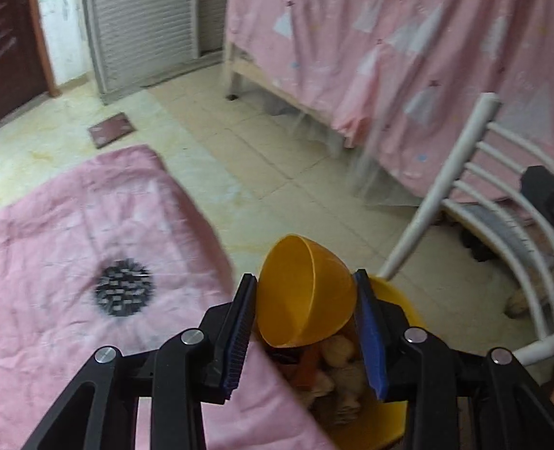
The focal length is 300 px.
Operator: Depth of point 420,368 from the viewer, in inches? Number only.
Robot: 2.5
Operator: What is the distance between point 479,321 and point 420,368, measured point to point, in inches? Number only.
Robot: 50.0
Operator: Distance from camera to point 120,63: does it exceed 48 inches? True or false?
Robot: True
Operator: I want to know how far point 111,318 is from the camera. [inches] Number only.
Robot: 7.5
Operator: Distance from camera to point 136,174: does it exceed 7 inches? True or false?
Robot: True
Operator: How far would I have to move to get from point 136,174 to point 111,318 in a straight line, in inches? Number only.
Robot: 5.8
